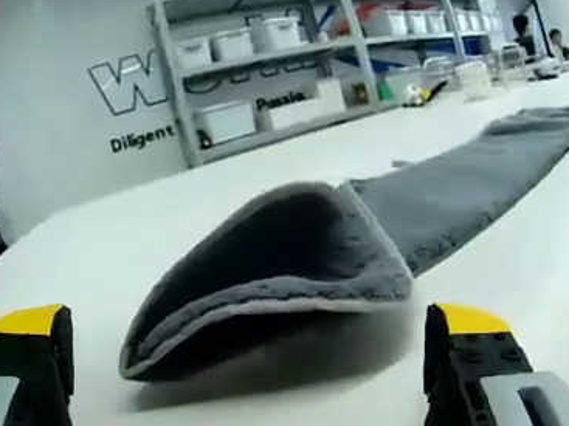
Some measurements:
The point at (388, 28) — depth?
approx. 8.6 feet
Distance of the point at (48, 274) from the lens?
approx. 1.1 feet
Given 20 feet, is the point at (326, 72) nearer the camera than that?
yes
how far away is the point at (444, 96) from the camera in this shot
approx. 3.9 feet
